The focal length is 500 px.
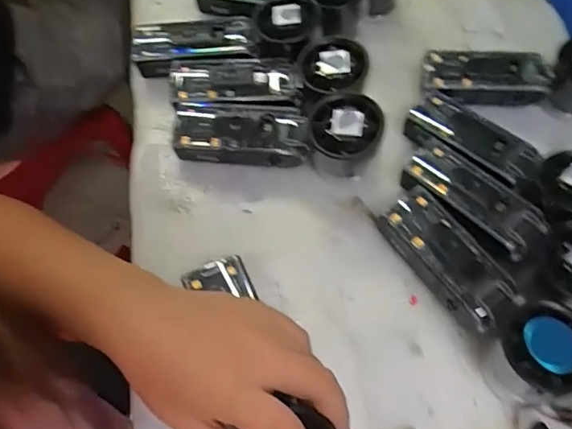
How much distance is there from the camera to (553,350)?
30.4 centimetres

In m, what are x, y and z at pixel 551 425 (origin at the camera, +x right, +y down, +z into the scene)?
(0.170, 0.135, 0.318)

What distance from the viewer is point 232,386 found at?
26.2 cm

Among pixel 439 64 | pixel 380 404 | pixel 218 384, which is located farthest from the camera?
pixel 439 64

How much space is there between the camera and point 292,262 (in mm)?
378

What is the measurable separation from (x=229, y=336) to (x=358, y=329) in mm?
115

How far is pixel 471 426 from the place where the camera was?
33.1 cm

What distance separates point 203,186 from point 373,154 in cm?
14.2

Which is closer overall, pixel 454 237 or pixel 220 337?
pixel 220 337

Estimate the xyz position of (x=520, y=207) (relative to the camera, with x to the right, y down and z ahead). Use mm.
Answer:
(173, -5, 364)

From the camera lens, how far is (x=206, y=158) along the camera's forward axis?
41.4cm

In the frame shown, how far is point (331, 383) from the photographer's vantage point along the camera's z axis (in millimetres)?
281

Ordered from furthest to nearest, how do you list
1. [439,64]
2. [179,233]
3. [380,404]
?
[439,64] → [179,233] → [380,404]

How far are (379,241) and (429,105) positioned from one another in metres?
0.133

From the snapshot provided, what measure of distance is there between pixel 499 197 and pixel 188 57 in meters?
0.285

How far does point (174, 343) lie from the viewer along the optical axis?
28.0 cm

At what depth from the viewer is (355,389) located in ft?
1.102

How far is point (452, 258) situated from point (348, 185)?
0.346 ft

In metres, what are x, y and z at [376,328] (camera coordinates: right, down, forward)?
(0.065, 0.082, 0.359)

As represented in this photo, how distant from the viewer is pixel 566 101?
447 mm

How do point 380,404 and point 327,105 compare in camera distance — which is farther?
point 327,105

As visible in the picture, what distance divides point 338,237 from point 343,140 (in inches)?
2.98
